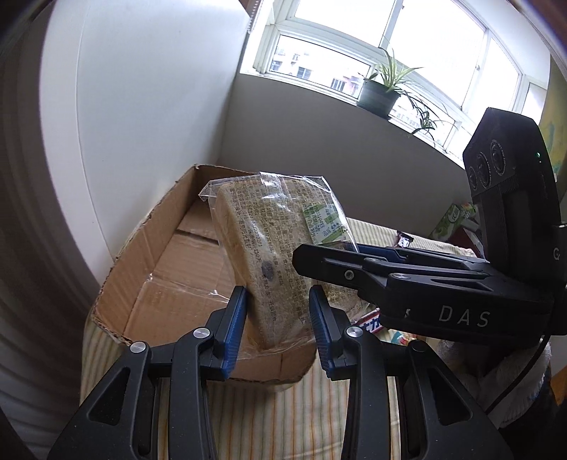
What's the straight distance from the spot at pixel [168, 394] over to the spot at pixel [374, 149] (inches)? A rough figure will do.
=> 34in
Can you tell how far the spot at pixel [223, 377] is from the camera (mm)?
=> 65mm
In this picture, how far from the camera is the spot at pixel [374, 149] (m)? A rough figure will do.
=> 0.72m
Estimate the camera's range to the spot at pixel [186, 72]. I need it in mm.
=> 240mm
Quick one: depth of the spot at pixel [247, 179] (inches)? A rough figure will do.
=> 6in
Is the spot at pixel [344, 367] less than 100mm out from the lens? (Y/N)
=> Y
